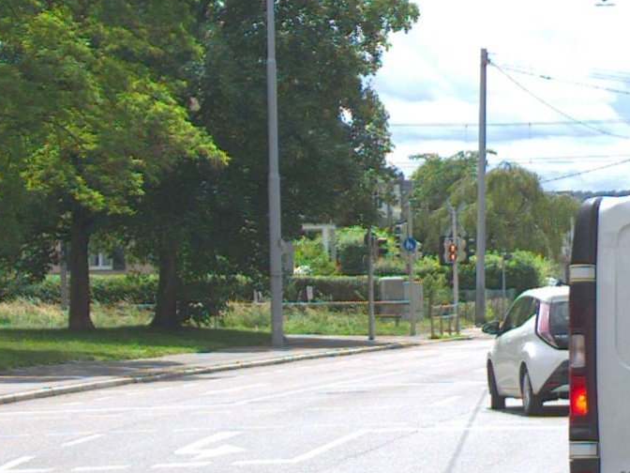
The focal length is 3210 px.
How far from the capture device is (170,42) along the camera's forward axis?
2746 inches

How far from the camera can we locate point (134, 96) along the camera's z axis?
6360cm

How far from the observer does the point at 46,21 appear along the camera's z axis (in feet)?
237

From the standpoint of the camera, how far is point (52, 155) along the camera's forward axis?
6756 cm

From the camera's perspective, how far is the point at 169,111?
65073 mm

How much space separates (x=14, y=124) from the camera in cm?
6837

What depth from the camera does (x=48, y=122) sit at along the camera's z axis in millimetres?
69721

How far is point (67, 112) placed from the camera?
228 feet
